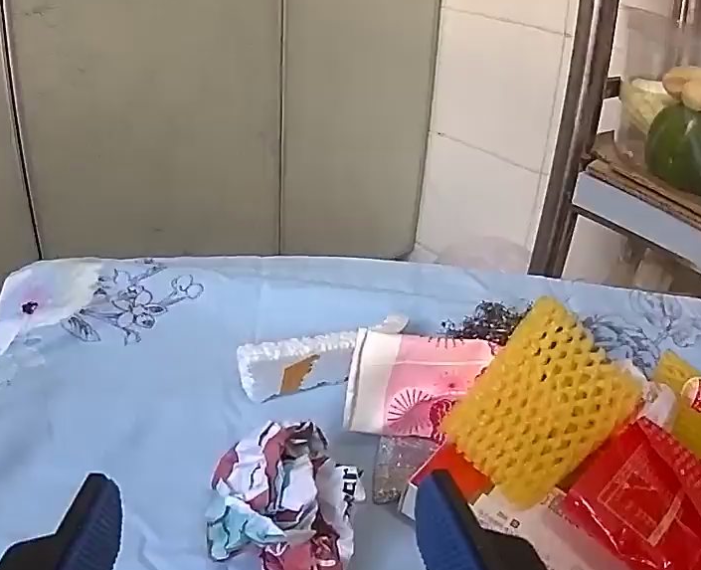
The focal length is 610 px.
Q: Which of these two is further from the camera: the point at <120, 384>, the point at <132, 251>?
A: the point at <132, 251>
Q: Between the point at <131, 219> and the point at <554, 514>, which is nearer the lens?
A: the point at <554, 514>
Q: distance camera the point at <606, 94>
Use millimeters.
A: about 586 millimetres
